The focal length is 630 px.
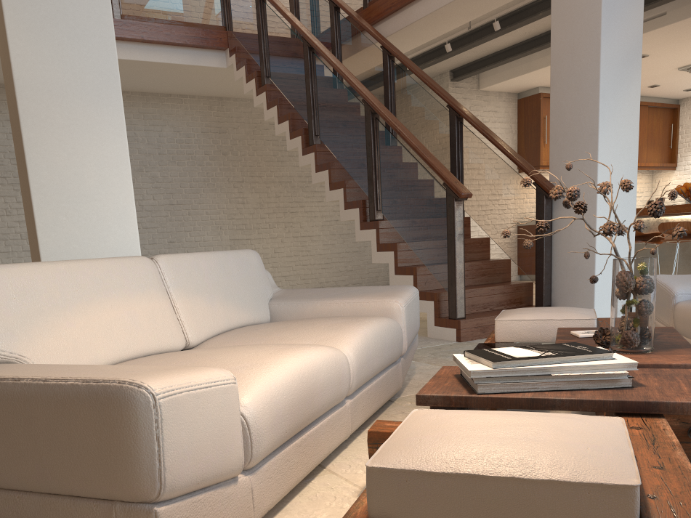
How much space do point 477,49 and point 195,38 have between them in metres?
3.47

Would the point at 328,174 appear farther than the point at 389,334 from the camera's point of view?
Yes

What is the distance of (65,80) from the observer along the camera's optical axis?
2961 mm

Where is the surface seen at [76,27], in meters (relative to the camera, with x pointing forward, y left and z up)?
(2.99, 1.18, 0.99)

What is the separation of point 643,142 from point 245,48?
7.02m

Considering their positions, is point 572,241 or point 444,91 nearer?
point 572,241

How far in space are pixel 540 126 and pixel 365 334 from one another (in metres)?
8.20

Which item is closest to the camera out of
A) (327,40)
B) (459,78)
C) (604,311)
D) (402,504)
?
(402,504)

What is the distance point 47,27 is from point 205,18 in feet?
17.3

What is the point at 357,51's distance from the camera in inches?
287

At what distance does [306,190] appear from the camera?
10.1 meters

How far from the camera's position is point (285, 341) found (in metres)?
2.38

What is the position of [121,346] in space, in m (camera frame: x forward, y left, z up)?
(2.11, 0.76, -0.29)

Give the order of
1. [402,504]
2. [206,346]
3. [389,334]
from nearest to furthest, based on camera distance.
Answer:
[402,504] < [206,346] < [389,334]

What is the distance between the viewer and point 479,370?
58.4 inches

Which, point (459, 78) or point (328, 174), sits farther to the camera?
point (459, 78)

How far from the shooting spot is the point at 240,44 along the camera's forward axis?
7991 mm

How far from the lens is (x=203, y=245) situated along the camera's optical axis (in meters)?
9.28

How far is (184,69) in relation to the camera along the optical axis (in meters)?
7.97

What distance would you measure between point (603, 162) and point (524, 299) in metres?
1.17

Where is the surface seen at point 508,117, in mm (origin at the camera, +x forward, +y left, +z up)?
(10158, -2451, 2086)

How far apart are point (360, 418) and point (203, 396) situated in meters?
1.16

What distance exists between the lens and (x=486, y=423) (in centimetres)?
110
